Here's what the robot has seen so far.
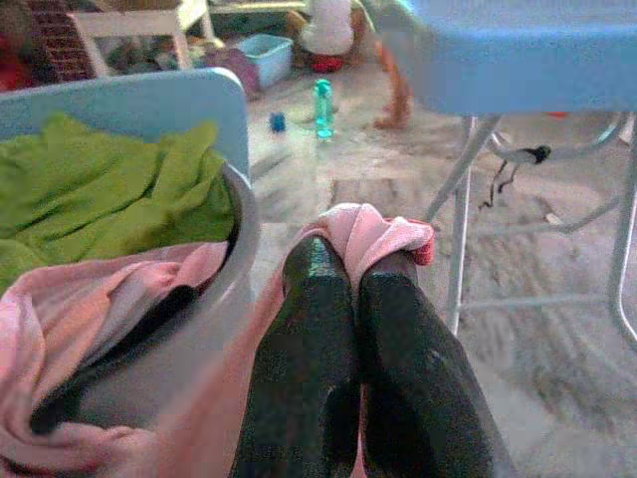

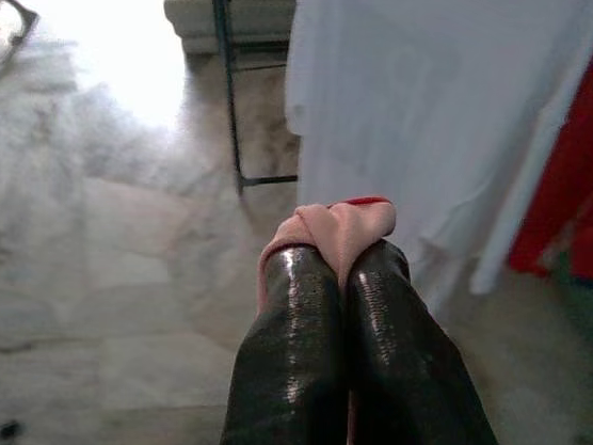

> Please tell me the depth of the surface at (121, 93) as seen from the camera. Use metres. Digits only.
1.347
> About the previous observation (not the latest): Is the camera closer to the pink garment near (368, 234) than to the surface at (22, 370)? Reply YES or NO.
YES
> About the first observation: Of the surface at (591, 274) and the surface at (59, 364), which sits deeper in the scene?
surface at (591, 274)
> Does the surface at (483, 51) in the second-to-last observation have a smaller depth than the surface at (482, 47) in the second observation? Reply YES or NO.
YES
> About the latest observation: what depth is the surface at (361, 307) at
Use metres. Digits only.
0.067
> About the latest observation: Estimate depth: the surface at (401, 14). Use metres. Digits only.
0.502
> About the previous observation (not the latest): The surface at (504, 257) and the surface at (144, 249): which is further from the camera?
surface at (504, 257)
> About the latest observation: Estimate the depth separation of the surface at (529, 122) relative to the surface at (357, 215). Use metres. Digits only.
0.326
